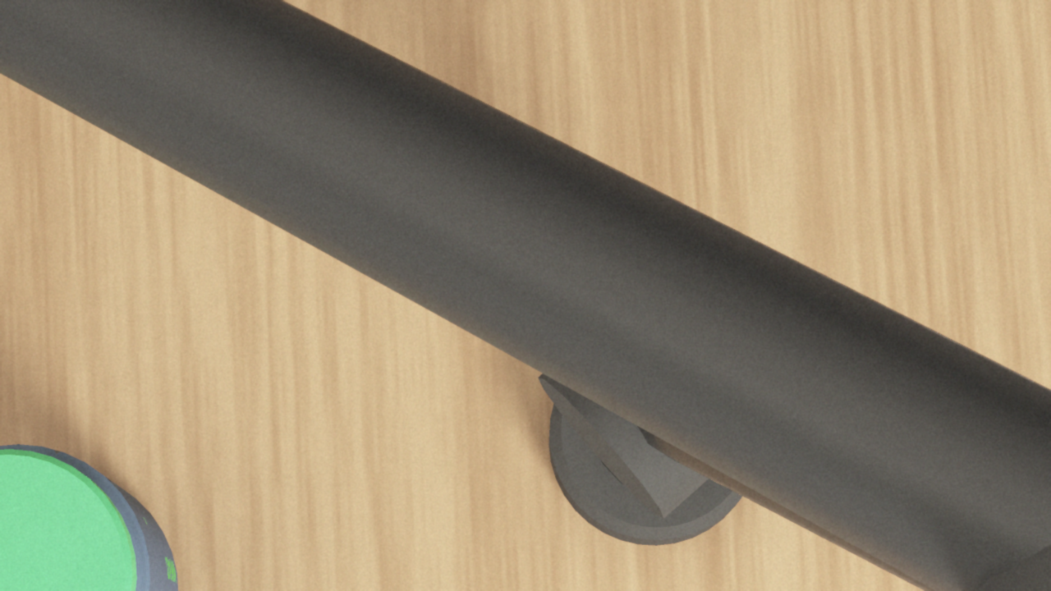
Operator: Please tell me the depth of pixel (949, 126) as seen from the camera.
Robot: Roughly 1.118 m.
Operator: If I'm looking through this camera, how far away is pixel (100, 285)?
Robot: The camera is 1.109 m from pixel (100, 285).
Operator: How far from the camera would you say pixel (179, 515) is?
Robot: Estimated at 1.096 m.
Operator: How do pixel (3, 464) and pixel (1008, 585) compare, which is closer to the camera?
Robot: The nearer one is pixel (1008, 585).
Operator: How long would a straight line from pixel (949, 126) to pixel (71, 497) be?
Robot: roughly 0.355 m
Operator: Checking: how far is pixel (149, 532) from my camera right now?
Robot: I'd estimate 1.029 m.
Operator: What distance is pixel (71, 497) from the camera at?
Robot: The camera is 0.987 m from pixel (71, 497).
